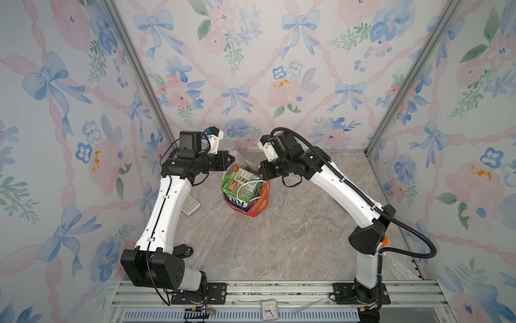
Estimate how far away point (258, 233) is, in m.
0.908
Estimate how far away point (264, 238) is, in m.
0.895
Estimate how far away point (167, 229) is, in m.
0.431
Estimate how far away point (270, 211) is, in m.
0.976
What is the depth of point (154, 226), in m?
0.428
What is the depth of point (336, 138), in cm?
120.0
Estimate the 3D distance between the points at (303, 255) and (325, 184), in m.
0.463
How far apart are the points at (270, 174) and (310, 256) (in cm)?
43.1
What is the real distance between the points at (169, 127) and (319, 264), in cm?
102.9
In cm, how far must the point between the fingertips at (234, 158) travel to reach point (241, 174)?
7.3
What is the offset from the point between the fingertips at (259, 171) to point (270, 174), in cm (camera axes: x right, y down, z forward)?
3.8, 0.9, -9.5
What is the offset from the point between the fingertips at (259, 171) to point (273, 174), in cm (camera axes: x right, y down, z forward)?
5.0, 1.0, -9.4
